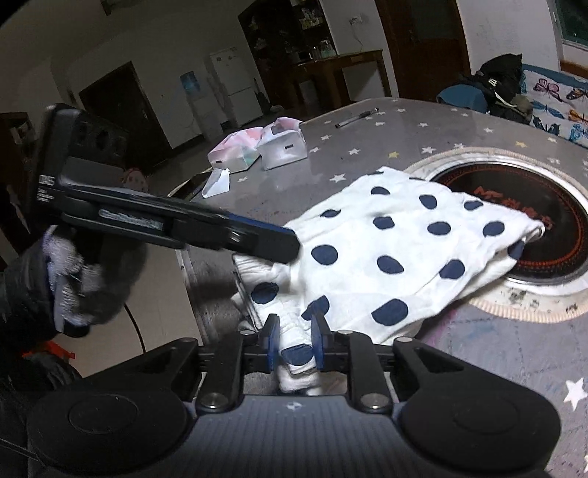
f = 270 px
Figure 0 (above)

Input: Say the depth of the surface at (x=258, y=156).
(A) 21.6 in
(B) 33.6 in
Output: A
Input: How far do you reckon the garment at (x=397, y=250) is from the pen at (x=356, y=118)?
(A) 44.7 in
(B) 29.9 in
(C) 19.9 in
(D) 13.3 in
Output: C
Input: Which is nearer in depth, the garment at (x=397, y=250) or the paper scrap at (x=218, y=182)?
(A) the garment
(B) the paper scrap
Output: A
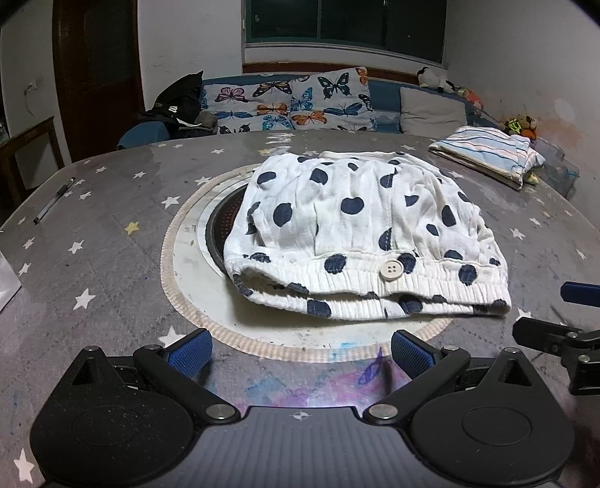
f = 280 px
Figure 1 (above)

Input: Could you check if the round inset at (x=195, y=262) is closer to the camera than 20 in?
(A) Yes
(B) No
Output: A
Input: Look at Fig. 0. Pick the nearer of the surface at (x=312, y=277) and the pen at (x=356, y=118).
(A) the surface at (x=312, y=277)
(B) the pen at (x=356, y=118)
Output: A
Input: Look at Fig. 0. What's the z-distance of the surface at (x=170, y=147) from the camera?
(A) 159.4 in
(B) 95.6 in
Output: A
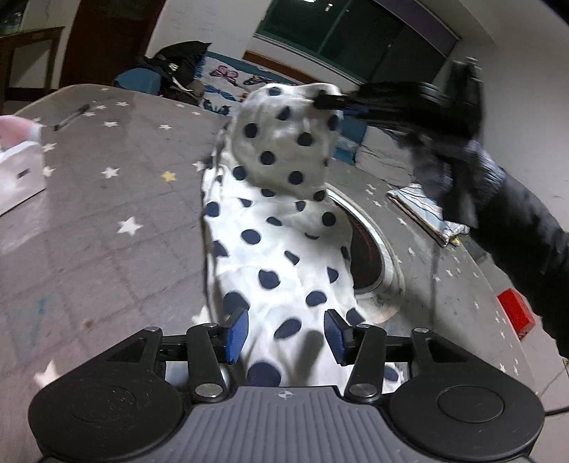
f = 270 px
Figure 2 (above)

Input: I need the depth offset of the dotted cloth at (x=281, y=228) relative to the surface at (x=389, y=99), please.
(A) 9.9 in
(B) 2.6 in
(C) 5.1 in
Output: B
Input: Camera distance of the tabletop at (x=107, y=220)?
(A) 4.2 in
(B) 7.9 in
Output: B
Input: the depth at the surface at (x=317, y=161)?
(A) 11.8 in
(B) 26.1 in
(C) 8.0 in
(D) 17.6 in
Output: A
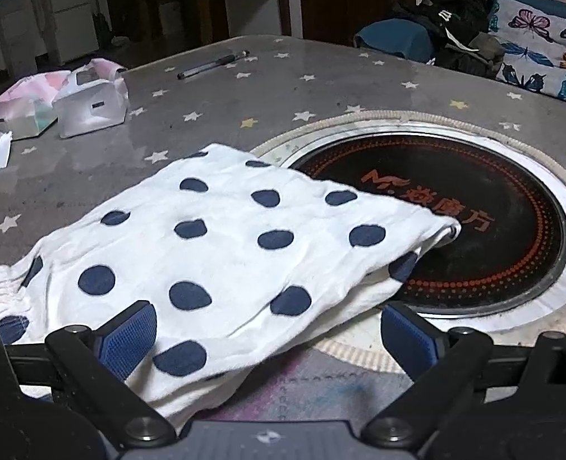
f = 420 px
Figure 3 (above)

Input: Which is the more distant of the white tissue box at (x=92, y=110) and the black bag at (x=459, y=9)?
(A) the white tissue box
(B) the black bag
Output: B
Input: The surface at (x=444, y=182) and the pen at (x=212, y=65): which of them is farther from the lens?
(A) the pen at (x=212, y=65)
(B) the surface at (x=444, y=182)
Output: A
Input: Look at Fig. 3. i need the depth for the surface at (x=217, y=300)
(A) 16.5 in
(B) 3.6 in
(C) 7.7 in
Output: C
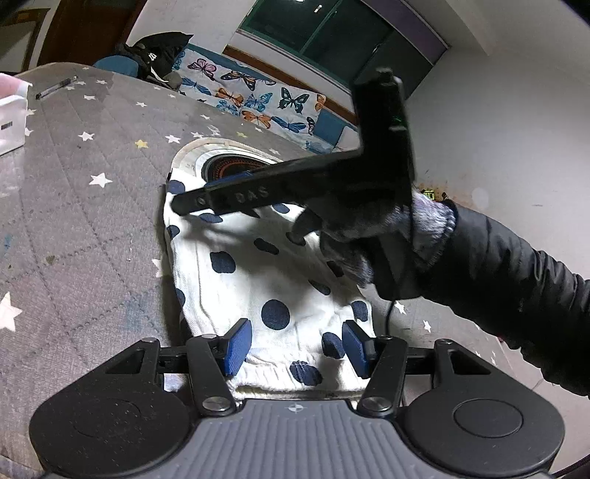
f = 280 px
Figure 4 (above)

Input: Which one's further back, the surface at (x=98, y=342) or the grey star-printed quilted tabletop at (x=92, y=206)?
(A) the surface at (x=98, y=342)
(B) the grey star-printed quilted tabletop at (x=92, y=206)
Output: B
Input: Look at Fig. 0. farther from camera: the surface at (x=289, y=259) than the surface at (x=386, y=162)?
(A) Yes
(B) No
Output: B
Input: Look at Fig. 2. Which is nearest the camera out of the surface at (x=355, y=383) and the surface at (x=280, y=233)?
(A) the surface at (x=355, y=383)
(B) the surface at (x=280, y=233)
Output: A
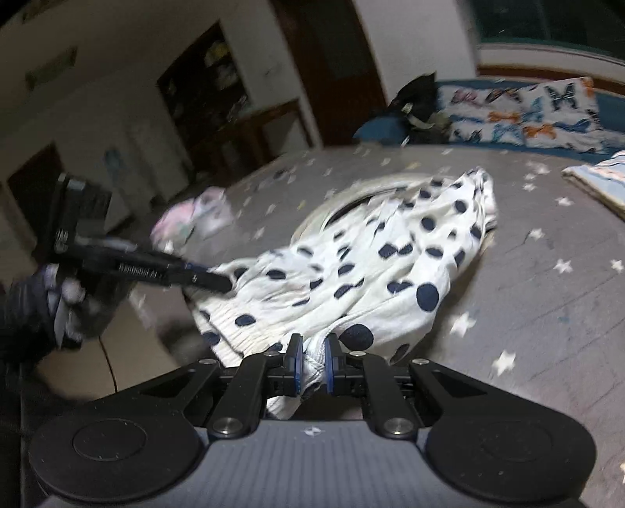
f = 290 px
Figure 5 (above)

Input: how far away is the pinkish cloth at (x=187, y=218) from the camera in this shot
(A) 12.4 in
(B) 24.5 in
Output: B
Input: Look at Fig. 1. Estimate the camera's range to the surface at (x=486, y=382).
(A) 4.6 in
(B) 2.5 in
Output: B
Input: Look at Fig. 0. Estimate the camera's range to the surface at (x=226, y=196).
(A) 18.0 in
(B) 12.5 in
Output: A
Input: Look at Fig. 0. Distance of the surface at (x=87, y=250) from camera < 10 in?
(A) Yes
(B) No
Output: A
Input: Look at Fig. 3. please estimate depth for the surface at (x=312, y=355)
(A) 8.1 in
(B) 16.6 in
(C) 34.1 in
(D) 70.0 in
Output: A
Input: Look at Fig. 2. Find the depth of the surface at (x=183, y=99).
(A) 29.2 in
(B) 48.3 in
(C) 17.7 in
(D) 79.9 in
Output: B
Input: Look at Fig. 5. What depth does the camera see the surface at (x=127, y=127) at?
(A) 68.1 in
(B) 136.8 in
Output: B
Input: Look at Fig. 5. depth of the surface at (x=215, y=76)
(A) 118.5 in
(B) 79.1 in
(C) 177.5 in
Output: A
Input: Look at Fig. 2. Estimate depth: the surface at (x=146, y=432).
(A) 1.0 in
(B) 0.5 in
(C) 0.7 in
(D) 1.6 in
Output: D
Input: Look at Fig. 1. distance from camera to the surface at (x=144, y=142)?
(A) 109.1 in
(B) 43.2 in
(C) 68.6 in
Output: B
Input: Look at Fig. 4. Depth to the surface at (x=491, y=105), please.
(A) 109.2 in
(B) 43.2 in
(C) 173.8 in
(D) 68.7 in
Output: D
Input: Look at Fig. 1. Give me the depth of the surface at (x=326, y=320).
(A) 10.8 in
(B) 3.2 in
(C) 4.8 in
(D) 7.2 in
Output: D
